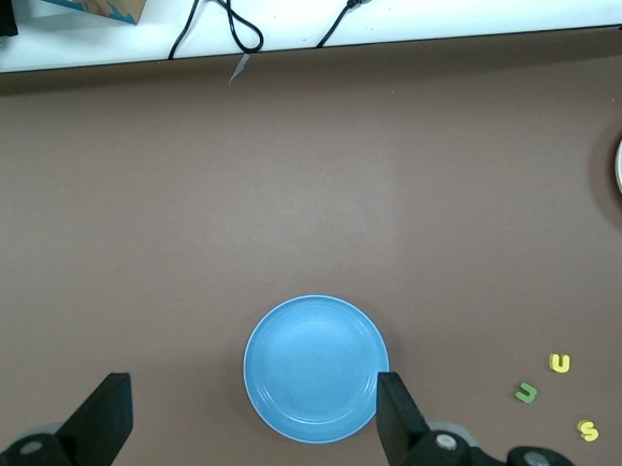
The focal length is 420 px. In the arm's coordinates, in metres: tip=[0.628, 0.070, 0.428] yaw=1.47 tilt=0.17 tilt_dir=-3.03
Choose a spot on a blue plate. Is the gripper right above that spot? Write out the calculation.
Blue plate: at (315, 353)
Going straight down, the gripper lands at: (286, 290)
Error right in the picture ≈ 0.039 m
Error up in the picture ≈ -0.089 m
Picture right, in the arm's axes = (cos(yaw), sin(yaw)) = (cos(1.47), sin(1.47)) = (0.101, 0.995)
Picture up, in the arm's axes = (-sin(yaw), cos(yaw)) = (-0.995, 0.101)
Move = error right × picture right + error up × picture up = 0.039 × (0.101, 0.995) + (-0.089) × (-0.995, 0.101) = (0.092, 0.030) m
New position = tip + move = (0.628, 0.070) + (0.092, 0.030) = (0.720, 0.100) m
Distance to move = √(0.092² + 0.030²) = 0.097 m
Lined up (within 0.02 m)? 0.097 ≥ 0.02, so no
